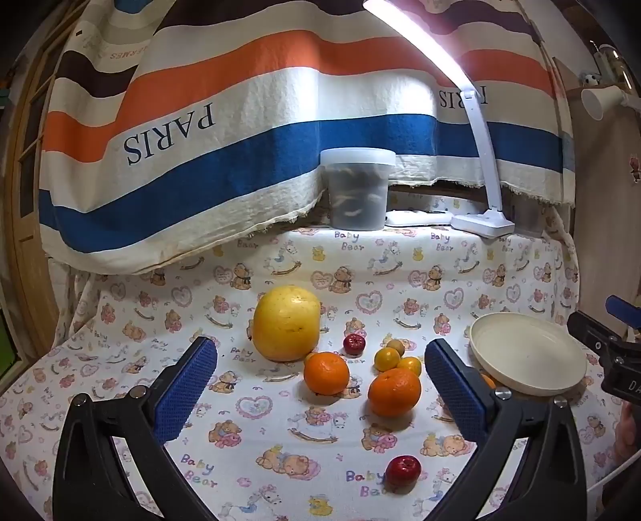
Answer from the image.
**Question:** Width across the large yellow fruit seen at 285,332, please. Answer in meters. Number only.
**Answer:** 0.070

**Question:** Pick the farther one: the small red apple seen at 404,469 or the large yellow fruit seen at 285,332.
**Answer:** large yellow fruit

